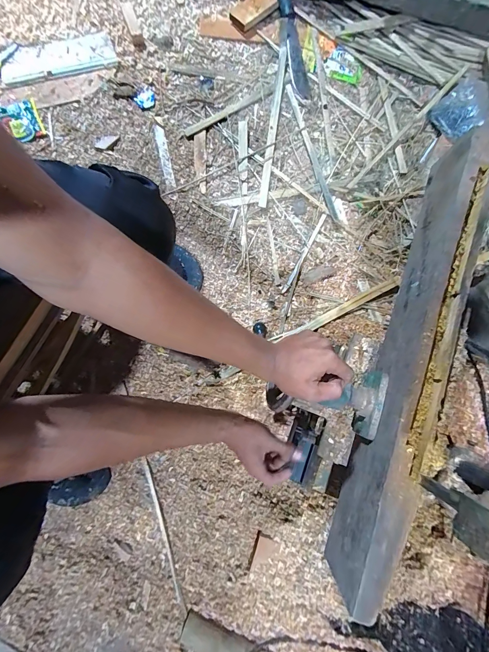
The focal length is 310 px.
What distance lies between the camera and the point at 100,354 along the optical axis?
721 mm

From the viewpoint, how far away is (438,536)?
614 mm

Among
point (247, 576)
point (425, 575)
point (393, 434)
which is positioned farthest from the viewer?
point (247, 576)

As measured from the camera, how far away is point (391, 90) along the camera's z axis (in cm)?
80.7

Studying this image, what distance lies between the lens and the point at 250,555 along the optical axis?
66.5 centimetres

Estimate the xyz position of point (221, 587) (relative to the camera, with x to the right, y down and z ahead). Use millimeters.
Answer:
(-44, 532, 686)

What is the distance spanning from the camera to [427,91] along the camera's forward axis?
0.803 meters

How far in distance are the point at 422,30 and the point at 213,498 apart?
1.340 meters

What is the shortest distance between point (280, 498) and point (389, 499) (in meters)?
0.297

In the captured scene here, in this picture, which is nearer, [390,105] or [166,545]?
[166,545]

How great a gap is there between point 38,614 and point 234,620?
1.263 feet

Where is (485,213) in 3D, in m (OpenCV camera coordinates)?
(0.379, -0.179, 0.455)

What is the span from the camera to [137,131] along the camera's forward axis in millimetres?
761

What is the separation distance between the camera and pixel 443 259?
44.8 centimetres

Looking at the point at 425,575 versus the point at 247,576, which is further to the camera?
the point at 247,576

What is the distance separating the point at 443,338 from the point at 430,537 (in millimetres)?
428

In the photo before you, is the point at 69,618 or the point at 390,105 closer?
the point at 69,618

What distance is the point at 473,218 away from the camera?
465 millimetres

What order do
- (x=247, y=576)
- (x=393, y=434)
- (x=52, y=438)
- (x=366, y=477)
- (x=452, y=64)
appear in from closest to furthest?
(x=52, y=438) < (x=393, y=434) < (x=366, y=477) < (x=247, y=576) < (x=452, y=64)

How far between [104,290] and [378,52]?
106.9 cm

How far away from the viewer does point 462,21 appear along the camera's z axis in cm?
76.5

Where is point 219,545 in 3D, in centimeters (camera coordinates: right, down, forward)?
(-4.9, 45.1, 68.6)

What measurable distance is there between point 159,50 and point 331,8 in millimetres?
514
